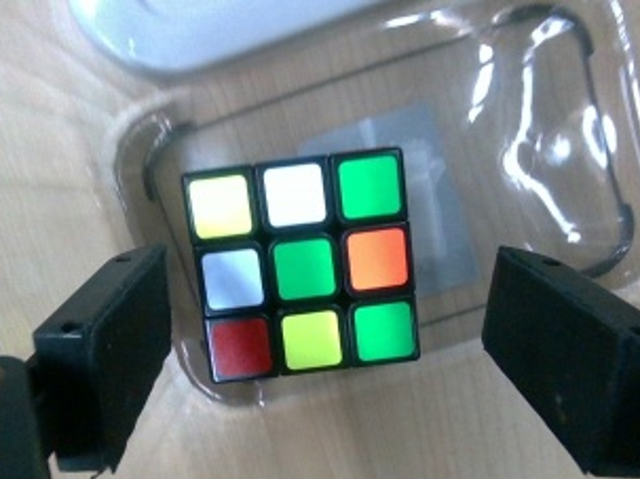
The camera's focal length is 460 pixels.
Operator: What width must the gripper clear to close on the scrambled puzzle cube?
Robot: 5.2 centimetres
